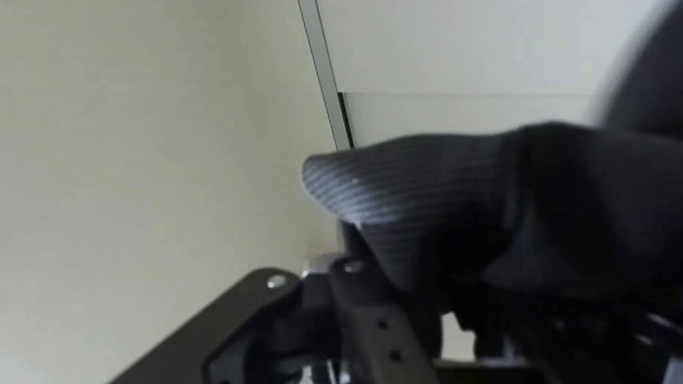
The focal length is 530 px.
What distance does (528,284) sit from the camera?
0.109 metres

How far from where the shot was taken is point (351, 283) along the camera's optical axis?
12.2 cm

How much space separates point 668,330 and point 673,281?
13mm

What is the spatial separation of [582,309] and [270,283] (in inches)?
2.52

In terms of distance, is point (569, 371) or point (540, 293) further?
point (540, 293)

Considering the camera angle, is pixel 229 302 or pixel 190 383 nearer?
pixel 190 383

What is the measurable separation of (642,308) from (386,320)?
53mm

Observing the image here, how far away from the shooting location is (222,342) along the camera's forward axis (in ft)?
0.322

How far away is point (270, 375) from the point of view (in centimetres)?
11.9

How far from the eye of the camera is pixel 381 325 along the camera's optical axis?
0.098 metres

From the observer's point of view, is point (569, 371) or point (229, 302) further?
point (229, 302)

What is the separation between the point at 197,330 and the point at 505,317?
6.5cm

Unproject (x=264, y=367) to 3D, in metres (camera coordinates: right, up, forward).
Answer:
(-0.017, -0.040, 0.119)

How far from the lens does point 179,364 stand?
0.091 meters

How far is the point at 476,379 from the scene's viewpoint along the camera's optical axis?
3.72 inches

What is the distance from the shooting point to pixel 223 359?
9.6 centimetres

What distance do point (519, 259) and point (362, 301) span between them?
0.032 meters

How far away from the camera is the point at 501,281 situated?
0.376 ft

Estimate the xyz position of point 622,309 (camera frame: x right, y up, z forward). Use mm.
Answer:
(58, -24, 113)

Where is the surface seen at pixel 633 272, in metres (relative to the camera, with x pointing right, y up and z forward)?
(0.054, -0.015, 0.102)

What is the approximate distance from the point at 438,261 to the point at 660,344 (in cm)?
4.5
